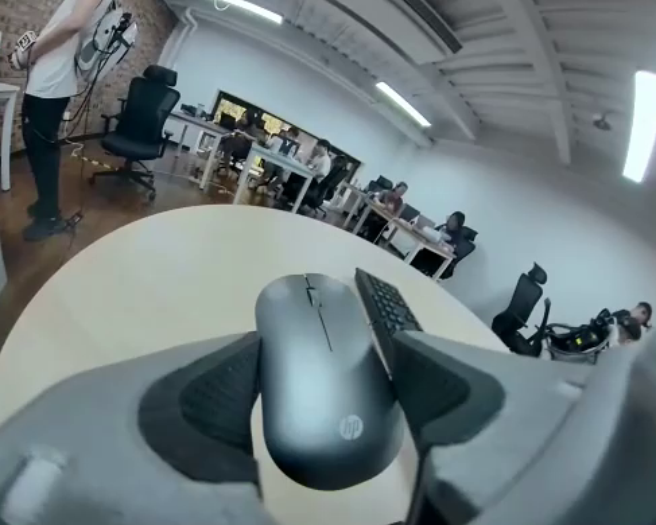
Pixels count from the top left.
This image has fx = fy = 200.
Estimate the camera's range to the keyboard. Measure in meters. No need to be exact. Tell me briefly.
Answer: Seen from the camera, the keyboard lies at a depth of 0.4 meters.
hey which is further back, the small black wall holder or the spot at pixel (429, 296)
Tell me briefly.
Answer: The camera can't see the small black wall holder from here.
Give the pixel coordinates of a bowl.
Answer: The camera can't see the bowl from here.
